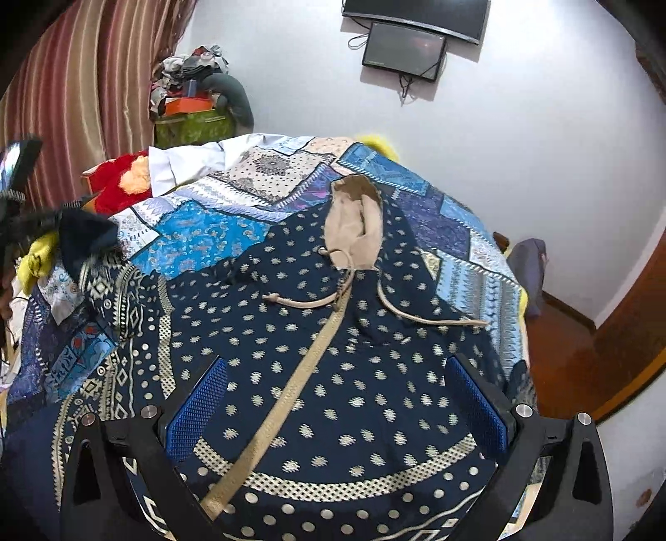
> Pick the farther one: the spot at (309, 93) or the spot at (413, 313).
the spot at (309, 93)
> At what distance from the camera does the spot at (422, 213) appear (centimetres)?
54.3 cm
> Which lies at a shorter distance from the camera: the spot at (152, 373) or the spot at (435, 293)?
the spot at (152, 373)
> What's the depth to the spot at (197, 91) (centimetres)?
107.4 cm
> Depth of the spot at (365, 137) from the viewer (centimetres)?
132.7 cm
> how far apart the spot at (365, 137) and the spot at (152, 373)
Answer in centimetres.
150.9 cm
